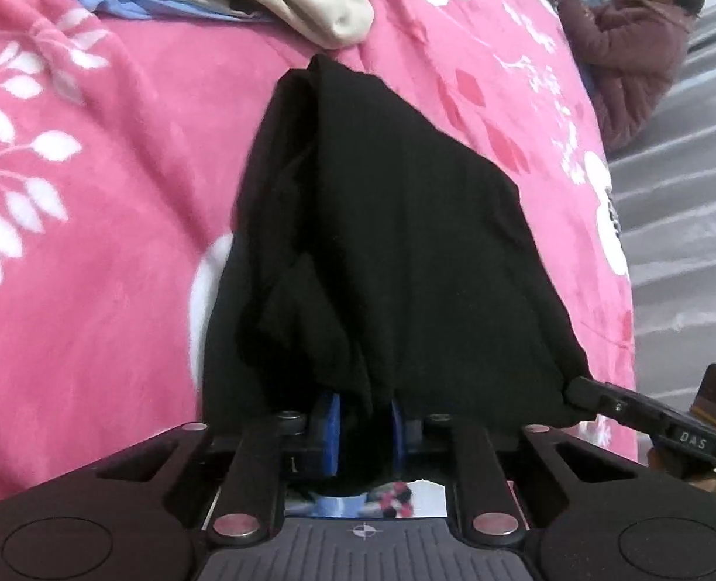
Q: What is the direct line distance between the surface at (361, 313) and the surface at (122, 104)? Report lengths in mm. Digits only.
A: 132
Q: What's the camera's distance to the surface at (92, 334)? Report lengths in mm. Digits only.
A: 135
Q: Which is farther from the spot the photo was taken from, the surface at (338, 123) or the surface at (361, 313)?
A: surface at (338, 123)
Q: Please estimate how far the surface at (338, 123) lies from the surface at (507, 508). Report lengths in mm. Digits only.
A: 172
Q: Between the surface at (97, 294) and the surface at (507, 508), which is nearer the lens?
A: surface at (507, 508)
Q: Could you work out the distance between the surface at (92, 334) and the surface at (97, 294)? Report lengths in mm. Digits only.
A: 15
